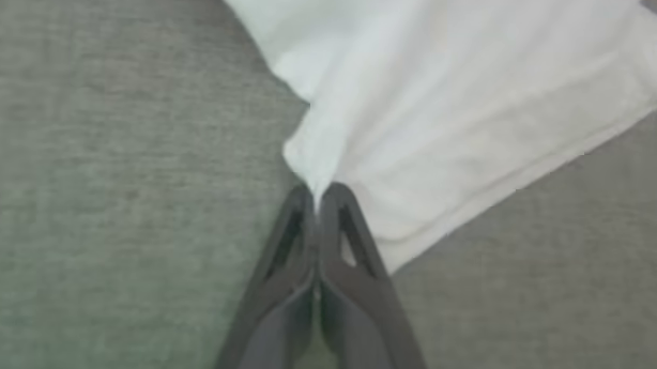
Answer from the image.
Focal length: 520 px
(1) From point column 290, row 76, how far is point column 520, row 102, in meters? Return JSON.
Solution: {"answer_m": 0.058}
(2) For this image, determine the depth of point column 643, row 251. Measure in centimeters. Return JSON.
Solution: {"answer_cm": 12.3}
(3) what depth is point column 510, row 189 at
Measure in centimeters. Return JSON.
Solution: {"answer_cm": 12.3}
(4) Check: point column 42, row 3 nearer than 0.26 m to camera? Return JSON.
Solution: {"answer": true}
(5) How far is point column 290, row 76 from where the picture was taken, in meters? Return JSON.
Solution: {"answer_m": 0.119}
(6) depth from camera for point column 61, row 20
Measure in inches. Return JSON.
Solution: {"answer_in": 4.3}
